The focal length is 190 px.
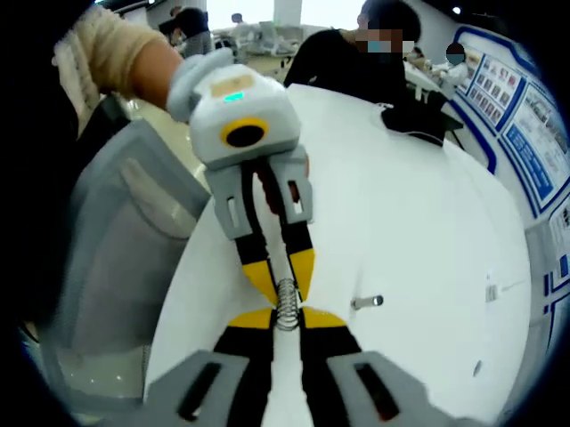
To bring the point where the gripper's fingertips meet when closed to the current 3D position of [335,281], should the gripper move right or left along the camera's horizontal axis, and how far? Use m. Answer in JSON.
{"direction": "right", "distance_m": 0.055}

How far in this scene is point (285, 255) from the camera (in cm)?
23.4

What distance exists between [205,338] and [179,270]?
96 millimetres

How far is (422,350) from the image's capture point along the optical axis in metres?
0.170

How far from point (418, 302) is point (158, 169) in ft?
1.329

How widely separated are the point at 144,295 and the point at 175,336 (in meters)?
0.096

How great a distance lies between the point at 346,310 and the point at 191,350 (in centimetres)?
20.3

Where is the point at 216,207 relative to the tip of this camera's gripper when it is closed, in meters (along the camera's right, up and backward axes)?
(-0.060, 0.071, -0.014)

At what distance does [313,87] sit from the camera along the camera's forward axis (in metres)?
0.481

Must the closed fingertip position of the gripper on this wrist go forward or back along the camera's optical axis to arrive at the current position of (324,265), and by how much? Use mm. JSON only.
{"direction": "forward", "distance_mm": 105}

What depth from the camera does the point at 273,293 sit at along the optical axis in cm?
14.5

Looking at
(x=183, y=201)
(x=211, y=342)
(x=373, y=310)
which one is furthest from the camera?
(x=183, y=201)

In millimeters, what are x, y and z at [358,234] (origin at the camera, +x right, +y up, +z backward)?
(100, -21, -254)

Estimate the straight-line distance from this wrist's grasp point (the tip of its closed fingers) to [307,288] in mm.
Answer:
24

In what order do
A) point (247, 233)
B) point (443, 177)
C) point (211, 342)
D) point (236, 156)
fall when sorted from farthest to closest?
point (443, 177) > point (211, 342) > point (247, 233) > point (236, 156)

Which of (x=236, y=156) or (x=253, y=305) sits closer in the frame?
(x=236, y=156)

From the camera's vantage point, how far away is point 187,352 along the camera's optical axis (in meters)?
0.165

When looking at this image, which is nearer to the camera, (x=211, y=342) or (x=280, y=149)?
(x=280, y=149)

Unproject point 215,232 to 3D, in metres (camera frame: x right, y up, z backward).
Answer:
(-0.099, -0.018, -0.244)

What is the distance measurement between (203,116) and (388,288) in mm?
273

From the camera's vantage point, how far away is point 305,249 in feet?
0.468

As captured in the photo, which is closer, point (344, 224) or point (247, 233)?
point (247, 233)

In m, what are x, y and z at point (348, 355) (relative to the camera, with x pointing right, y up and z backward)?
(0.023, -0.051, -0.054)

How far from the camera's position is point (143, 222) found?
8.60 inches

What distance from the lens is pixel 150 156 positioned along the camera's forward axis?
0.581 feet

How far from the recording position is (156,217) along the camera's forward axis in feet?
0.823

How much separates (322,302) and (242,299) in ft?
0.316
